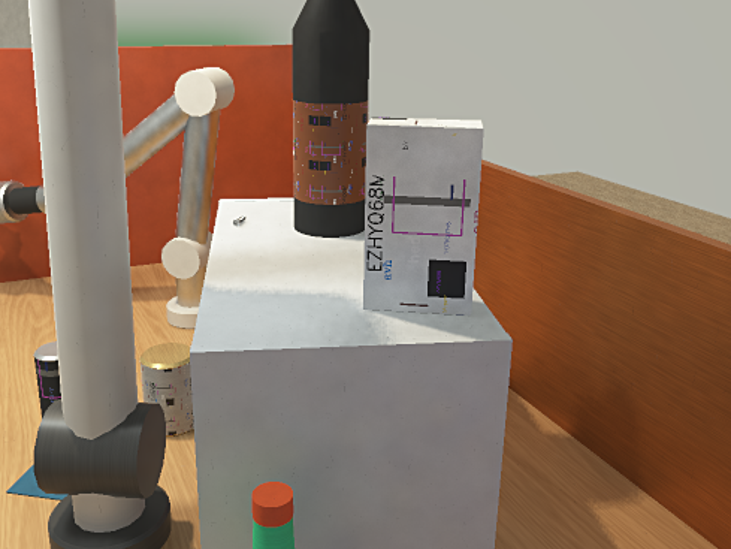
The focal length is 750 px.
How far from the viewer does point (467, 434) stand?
652mm

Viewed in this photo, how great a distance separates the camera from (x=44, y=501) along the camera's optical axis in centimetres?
89.8

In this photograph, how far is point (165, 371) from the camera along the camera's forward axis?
0.994 metres

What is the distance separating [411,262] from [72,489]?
1.404 feet

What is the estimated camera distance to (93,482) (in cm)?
76.6

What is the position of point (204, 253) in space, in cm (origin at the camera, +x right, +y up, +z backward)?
(-28.8, 3.8, -132.9)

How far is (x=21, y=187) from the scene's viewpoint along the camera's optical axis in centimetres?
137.0

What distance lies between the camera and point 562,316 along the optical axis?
1.040 m

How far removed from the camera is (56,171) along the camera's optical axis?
68.5 centimetres

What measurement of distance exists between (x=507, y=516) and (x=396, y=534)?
0.858 ft

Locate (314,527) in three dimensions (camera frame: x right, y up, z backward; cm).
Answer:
(-4.5, -21.9, -66.4)

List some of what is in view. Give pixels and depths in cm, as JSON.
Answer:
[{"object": "box", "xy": [420, 214], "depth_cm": 64.3}, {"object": "can", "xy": [169, 385], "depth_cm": 100.2}, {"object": "bottle", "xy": [329, 106], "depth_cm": 82.3}]

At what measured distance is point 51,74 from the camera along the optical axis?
0.660m
